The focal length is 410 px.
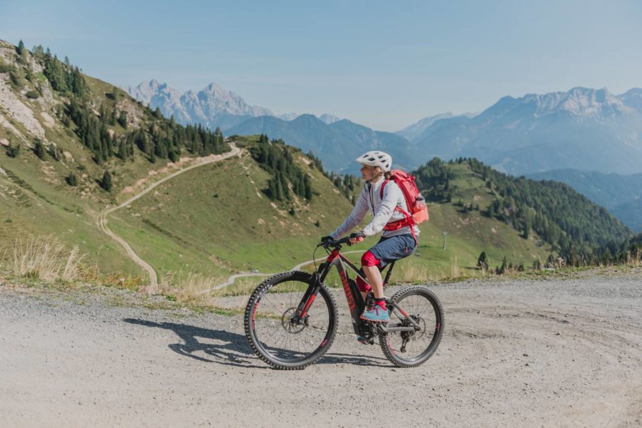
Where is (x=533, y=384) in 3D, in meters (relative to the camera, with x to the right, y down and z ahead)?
(3.51, 2.82, 6.79)

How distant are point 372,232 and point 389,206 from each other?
615 millimetres

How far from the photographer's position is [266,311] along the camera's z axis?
830 centimetres

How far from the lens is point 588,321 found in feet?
33.3

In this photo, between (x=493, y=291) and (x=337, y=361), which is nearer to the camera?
(x=337, y=361)

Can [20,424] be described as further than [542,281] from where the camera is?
No

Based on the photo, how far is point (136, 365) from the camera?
630 cm

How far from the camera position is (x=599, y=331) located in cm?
938

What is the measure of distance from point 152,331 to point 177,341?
0.67 meters

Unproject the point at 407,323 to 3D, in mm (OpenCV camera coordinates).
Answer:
(1678, 2120, 7930)

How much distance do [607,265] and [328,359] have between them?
1712 centimetres

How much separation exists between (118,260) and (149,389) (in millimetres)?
71393

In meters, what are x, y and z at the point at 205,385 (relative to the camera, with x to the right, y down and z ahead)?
(-1.69, 2.51, 6.02)

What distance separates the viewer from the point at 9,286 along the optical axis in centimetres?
935

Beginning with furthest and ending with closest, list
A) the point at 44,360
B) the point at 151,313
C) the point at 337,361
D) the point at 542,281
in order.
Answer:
the point at 542,281
the point at 151,313
the point at 337,361
the point at 44,360

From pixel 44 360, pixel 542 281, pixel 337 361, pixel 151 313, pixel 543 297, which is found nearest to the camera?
pixel 44 360

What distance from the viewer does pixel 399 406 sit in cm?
595

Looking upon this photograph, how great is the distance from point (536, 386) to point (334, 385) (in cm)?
333

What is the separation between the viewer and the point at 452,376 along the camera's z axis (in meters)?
7.06

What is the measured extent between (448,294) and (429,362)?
6.56 metres

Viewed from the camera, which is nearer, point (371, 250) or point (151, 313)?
point (371, 250)

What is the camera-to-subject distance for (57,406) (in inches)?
195

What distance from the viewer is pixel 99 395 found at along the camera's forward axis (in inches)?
210
